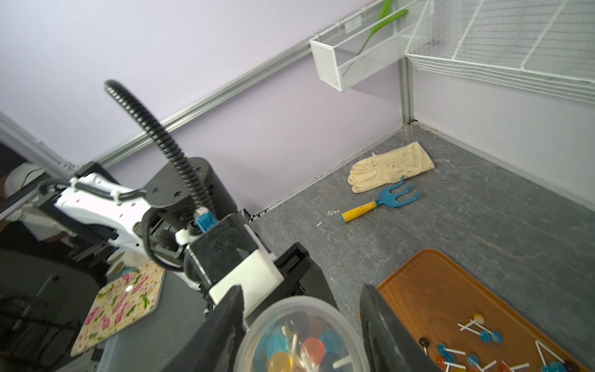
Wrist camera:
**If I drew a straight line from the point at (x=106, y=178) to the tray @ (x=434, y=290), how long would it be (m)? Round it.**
0.63

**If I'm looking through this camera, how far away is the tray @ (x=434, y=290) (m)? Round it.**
0.41

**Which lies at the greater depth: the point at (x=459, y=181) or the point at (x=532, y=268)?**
point at (x=459, y=181)

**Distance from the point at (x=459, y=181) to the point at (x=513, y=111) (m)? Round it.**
0.18

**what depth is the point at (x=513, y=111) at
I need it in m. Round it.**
0.48

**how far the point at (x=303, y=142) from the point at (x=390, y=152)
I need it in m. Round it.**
0.30

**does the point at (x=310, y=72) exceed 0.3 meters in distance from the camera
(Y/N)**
Y

